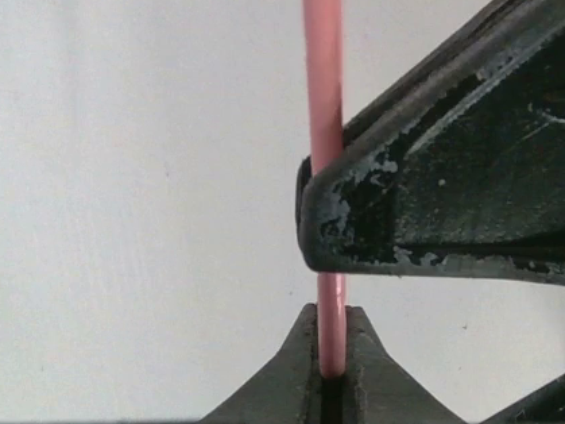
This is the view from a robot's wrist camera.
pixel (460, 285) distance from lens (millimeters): 378
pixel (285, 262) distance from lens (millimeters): 303
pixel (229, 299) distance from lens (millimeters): 285
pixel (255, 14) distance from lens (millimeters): 304
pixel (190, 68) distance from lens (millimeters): 282
